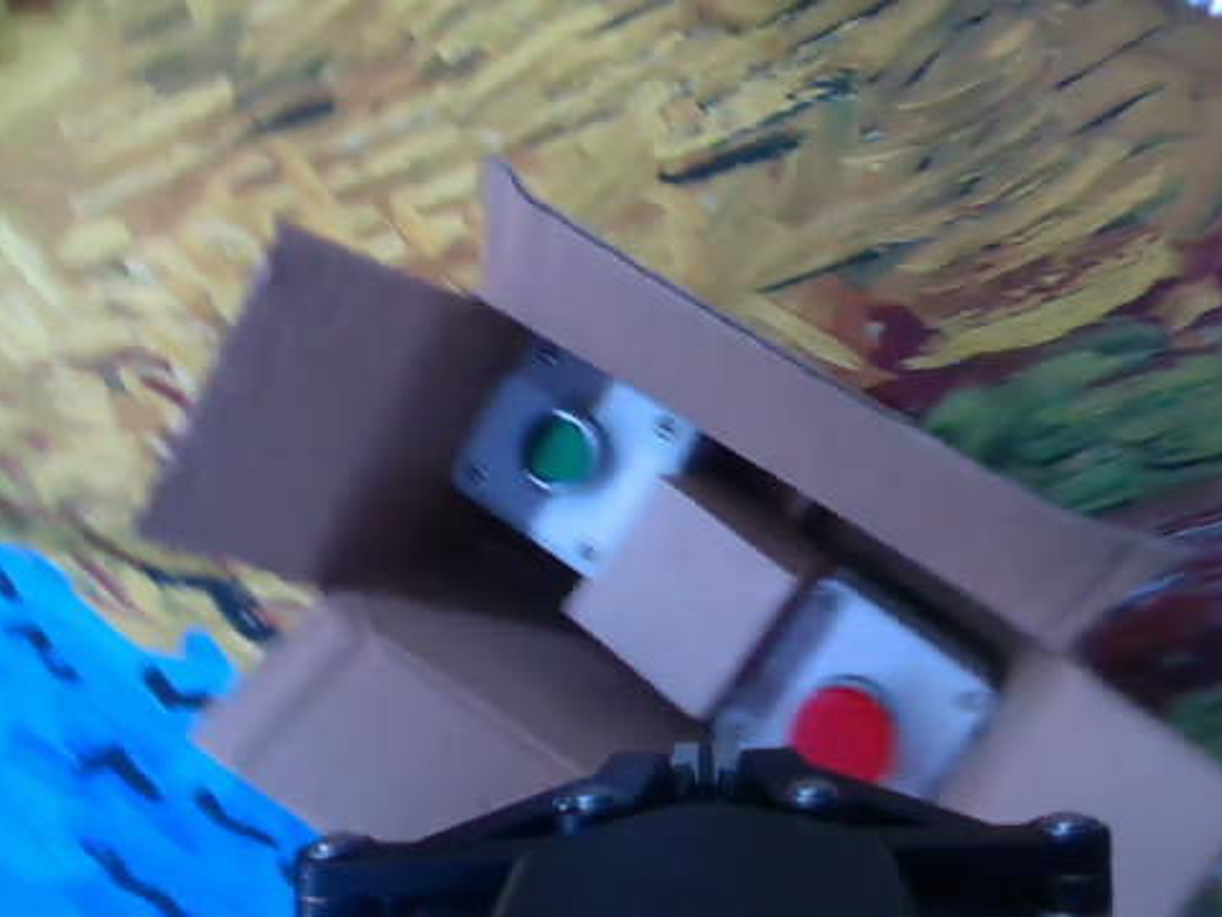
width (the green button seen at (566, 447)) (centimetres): 2.7
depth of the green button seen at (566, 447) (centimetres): 40.1
